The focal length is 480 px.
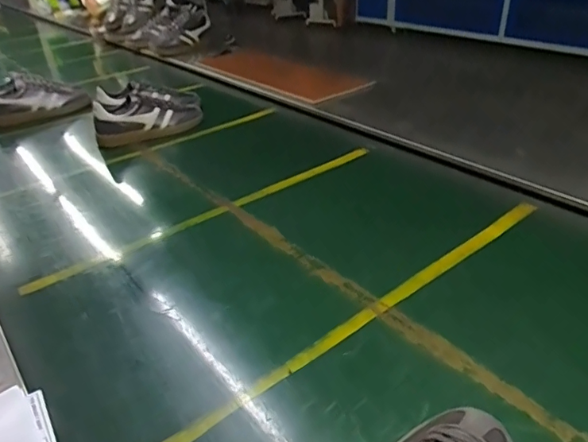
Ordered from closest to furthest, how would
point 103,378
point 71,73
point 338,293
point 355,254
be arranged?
1. point 103,378
2. point 338,293
3. point 355,254
4. point 71,73

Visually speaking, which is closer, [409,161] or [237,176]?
[409,161]

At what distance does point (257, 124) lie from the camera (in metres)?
1.254

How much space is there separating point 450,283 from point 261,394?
41.9 cm

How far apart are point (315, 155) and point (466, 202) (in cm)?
52.8

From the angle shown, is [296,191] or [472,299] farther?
[296,191]

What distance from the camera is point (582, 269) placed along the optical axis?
2.527ft

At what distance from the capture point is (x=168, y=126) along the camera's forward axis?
1.154 meters

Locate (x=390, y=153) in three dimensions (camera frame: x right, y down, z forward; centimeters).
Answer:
(20.0, -13.9, 99.7)

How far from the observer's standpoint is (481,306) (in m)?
0.798

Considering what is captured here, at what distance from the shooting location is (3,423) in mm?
445

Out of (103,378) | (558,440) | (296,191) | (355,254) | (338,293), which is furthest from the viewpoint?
(355,254)

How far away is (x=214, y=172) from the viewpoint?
4.188ft

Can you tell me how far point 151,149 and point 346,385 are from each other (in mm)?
755

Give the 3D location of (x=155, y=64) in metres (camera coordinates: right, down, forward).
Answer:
(-0.509, -0.574, 1.770)

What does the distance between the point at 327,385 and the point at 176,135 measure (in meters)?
0.810

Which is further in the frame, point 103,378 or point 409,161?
point 409,161

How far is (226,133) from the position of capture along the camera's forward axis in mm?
1206

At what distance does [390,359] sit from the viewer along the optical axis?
0.541 meters

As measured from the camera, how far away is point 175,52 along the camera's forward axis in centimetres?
177.5

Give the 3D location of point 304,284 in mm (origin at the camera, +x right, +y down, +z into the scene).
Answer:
(15, 87, 662)

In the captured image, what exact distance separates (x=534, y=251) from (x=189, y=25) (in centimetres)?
154.2

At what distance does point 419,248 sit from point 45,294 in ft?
2.496
